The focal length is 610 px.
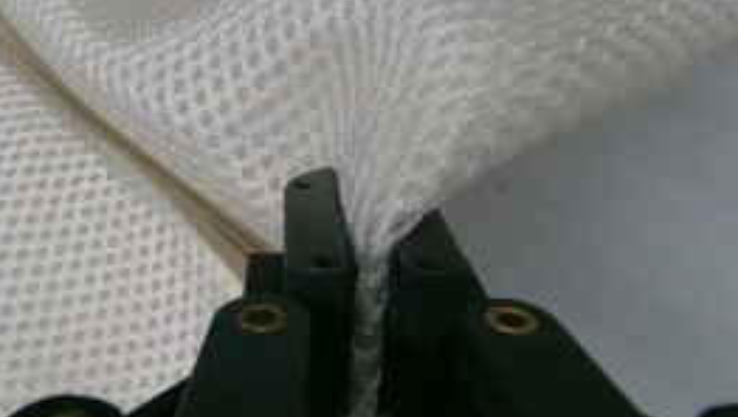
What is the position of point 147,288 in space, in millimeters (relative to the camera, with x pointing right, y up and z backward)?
(-50, -18, -134)

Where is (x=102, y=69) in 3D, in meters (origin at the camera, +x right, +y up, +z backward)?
(-0.063, 0.033, -0.138)

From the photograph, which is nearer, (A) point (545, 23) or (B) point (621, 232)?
(A) point (545, 23)

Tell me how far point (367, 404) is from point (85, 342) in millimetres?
77

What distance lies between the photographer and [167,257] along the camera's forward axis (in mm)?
136

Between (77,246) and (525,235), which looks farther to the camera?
(525,235)

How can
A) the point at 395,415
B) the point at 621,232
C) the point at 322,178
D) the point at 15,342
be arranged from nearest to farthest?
the point at 395,415, the point at 322,178, the point at 15,342, the point at 621,232

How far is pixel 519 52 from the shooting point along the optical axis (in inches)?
3.64

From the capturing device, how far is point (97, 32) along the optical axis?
5.79 inches

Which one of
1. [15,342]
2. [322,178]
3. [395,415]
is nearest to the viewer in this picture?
[395,415]

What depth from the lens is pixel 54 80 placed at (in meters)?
0.159

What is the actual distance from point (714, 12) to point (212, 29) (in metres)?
0.092

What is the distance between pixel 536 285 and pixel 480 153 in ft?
0.335

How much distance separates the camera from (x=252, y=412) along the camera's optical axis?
0.055 metres

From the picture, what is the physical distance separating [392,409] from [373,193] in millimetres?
31

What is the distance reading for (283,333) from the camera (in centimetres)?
6.7

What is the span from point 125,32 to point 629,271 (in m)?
0.152

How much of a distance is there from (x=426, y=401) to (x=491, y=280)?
112 mm

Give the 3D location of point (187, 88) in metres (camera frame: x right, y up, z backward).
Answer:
(-0.037, 0.024, -0.122)

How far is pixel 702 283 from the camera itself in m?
0.174

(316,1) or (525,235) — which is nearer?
(316,1)

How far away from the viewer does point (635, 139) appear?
19.2cm

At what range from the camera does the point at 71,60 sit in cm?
14.8
